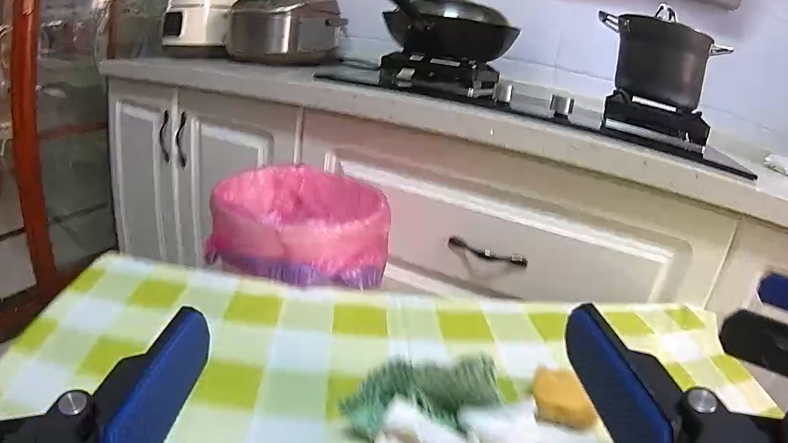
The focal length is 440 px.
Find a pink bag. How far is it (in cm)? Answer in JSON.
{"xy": [305, 242], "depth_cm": 47.6}
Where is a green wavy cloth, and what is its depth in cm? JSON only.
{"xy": [434, 388], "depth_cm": 28.2}
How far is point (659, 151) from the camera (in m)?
0.540
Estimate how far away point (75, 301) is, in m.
0.367
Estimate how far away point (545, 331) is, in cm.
44.8
